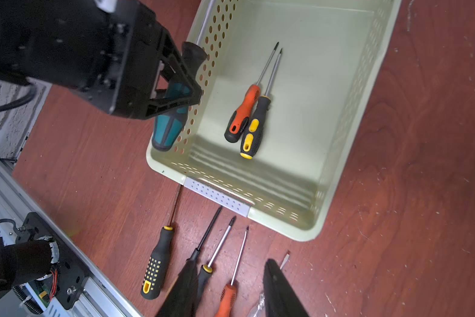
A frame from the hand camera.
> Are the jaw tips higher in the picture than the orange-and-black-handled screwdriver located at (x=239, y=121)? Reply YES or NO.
NO.
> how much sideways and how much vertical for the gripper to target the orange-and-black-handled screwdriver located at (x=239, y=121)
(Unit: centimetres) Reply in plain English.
To aim the arm at the orange-and-black-handled screwdriver located at (x=239, y=121), jog it 0.3 cm right and 0.4 cm up.
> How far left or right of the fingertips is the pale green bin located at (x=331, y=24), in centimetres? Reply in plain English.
Lining my fingers up with the pale green bin located at (x=331, y=24) takes a sideways move of 13.1 cm right.
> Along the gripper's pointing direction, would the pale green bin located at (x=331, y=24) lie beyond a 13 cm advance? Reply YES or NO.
YES.
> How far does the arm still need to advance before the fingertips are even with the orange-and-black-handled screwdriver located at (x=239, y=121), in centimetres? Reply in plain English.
Projected onto the approach axis, the distance from the fingertips to the orange-and-black-handled screwdriver located at (x=239, y=121) comes to 21.1 cm.
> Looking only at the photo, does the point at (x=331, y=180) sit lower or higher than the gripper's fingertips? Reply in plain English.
The point at (x=331, y=180) is higher in the photo.
